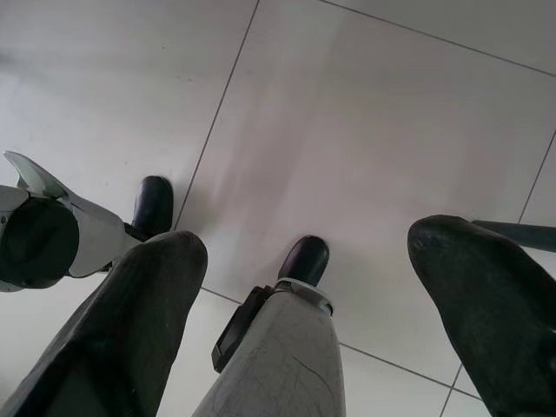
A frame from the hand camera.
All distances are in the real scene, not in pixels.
Point (377, 168) and point (49, 189) sit about 19.0 in from each other.
The photo places point (12, 253) at a depth of 10.7 in.
The z-distance from the camera to point (49, 189) is 13.4 in.
The photo places point (552, 142) at a depth of 23.6 in.
The distance of point (244, 87) from point (278, 192) is about 7.8 in.
